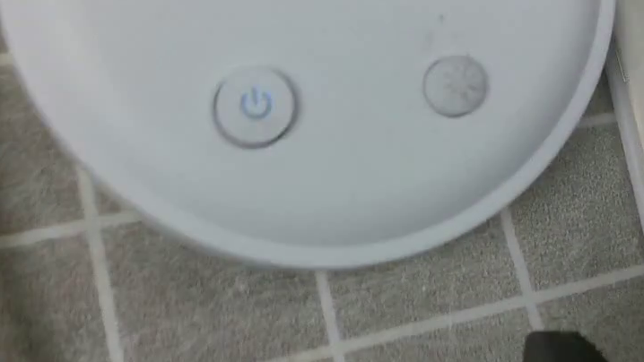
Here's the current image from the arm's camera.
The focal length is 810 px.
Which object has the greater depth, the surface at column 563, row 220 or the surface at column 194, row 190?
the surface at column 563, row 220

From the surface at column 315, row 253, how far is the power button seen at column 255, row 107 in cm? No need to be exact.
about 3cm

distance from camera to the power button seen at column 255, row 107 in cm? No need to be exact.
about 16cm

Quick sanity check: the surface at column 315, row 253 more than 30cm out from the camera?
no

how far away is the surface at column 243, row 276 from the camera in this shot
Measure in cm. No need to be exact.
about 18cm

